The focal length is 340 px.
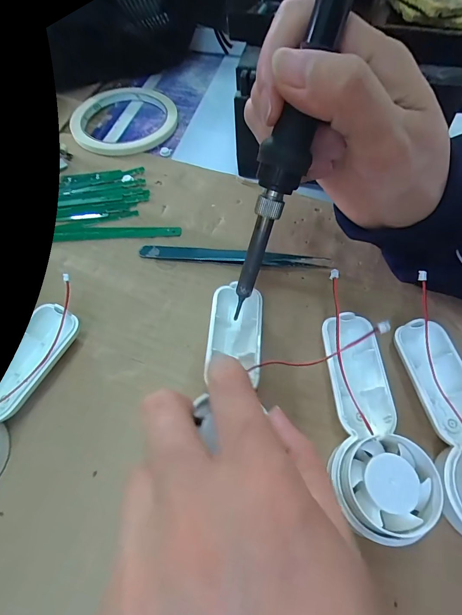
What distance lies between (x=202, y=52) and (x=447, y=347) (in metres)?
0.387

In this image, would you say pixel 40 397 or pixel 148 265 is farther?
pixel 148 265

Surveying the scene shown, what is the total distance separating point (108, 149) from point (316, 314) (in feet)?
0.729

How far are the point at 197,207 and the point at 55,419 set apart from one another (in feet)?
0.571

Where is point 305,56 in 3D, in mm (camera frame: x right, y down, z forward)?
(27, -91, 123)

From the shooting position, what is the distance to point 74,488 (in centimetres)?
17.4

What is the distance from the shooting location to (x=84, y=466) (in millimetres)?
180

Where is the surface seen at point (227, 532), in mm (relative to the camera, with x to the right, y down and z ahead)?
(-1, 63, 96)

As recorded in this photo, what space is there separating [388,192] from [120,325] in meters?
0.167

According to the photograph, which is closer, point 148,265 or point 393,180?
point 393,180

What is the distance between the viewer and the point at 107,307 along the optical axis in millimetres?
224

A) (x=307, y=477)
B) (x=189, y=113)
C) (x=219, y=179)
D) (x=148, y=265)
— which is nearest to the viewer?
(x=307, y=477)

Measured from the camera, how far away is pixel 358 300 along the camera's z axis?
227 millimetres

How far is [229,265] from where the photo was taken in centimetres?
23.6

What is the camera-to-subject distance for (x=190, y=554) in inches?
3.69

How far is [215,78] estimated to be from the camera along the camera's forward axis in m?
0.361

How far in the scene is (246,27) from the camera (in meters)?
0.223

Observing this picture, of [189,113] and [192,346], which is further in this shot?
[189,113]

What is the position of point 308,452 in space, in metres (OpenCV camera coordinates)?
(0.033, 0.062, 0.146)

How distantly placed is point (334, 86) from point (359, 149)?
28mm

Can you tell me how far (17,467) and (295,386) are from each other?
154mm

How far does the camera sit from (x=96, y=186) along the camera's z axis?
0.273 meters

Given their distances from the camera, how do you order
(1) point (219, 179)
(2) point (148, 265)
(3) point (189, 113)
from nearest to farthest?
(2) point (148, 265) < (1) point (219, 179) < (3) point (189, 113)
